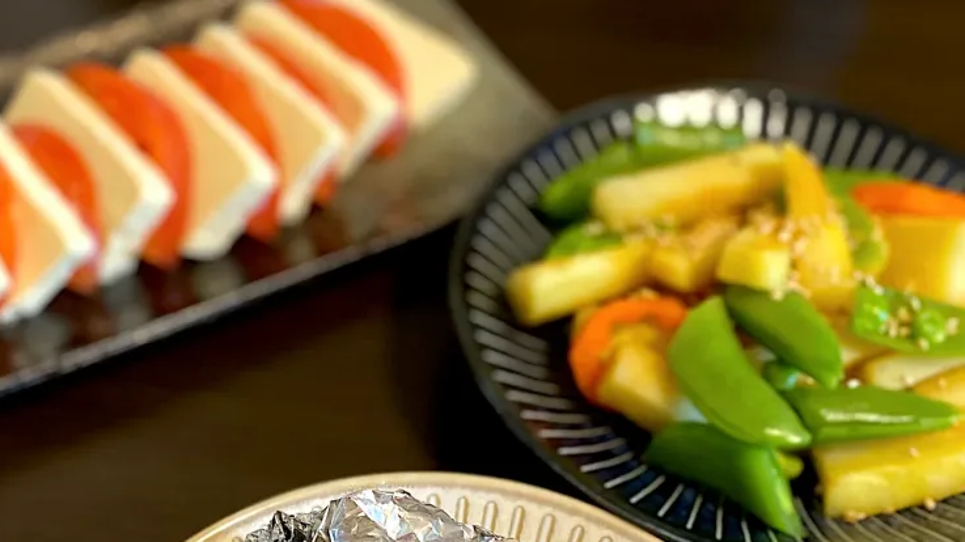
Measured end to end, the yellow potato piece at (689,189) is approximately 5.5 cm.
The range from the camera to the yellow potato piece at (689,189) is 54.3 cm.
Width-wise, the yellow potato piece at (689,189) comes in at 1.7 cm.
